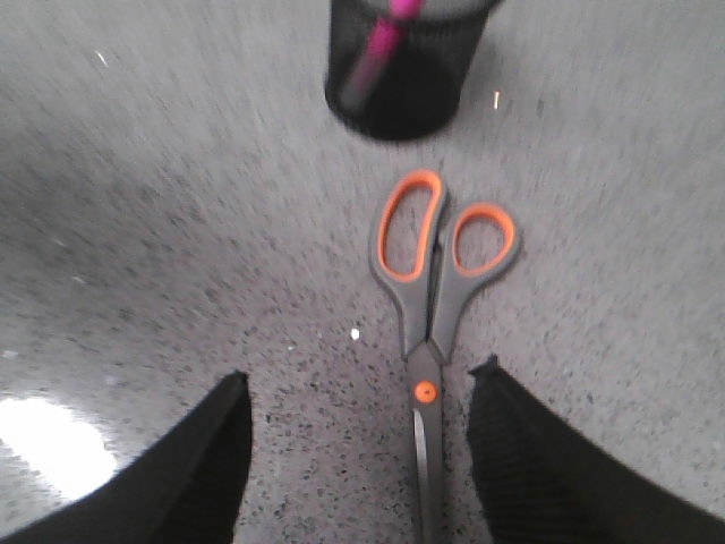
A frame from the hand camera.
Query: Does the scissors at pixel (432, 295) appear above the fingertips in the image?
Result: yes
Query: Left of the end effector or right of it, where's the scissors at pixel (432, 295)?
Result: right
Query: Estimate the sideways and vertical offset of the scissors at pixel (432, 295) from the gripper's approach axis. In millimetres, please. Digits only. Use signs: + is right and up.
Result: (36, -48)
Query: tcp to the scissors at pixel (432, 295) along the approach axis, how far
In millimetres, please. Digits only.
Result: 165
